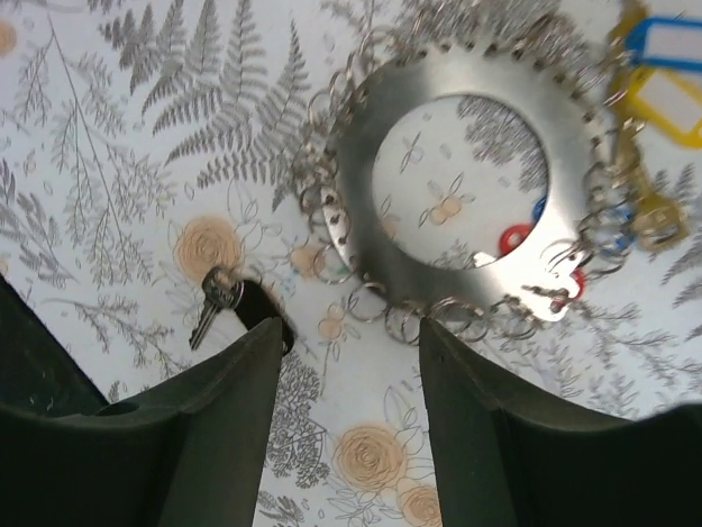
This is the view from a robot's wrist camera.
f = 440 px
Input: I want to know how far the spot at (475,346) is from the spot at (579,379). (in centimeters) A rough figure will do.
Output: About 5 centimeters
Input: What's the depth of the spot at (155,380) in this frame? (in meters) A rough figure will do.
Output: About 0.26 meters
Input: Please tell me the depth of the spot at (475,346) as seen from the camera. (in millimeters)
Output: About 231 millimeters
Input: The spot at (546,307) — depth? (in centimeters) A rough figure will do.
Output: About 22 centimeters
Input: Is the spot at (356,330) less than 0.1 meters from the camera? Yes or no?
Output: No
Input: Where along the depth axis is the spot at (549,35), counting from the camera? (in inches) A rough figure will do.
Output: About 8 inches
